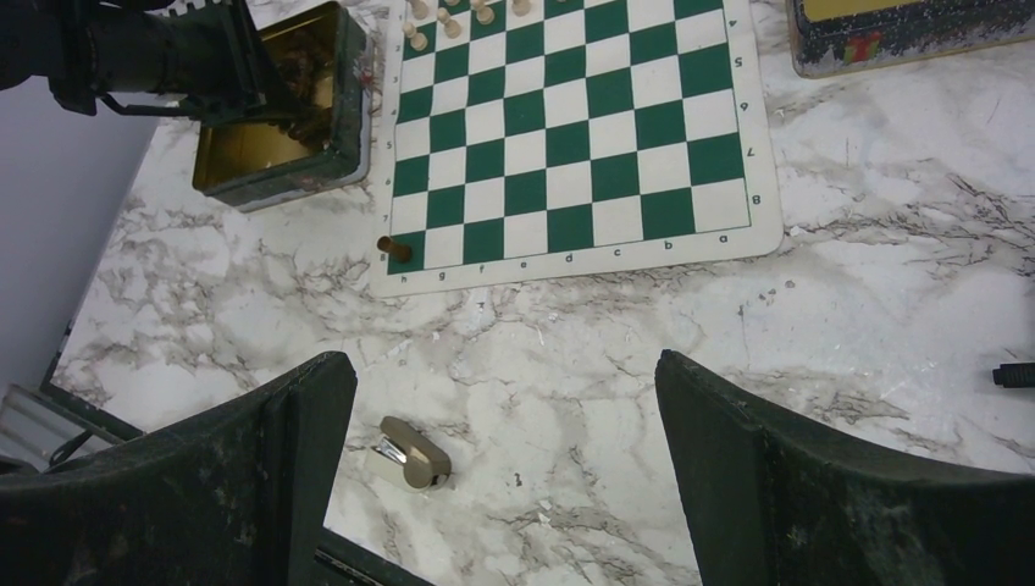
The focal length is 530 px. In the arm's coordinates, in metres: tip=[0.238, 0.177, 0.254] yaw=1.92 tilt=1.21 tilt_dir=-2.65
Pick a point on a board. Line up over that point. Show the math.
Board: at (573, 155)
Spot straight below the gripper: (641, 424)
Error right in the image ≈ -0.038 m
Error up in the image ≈ 0.212 m
Image right, in the arm's axes = (cos(yaw), sin(yaw)) = (cos(1.92), sin(1.92)) = (-0.342, 0.940)
Image up, in the arm's axes = (-sin(yaw), cos(yaw)) = (-0.940, -0.342)
Move = error right · image right + error up · image up = -0.038 · (-0.342, 0.940) + 0.212 · (-0.940, -0.342) = (-0.186, -0.108) m
New position = tip + move = (0.238, 0.177) + (-0.186, -0.108) = (0.052, 0.069) m
Length of the move = √((-0.186)² + (-0.108)²) = 0.215 m
Already lined up (within 0.02 m)? 0.215 ≥ 0.02, so no
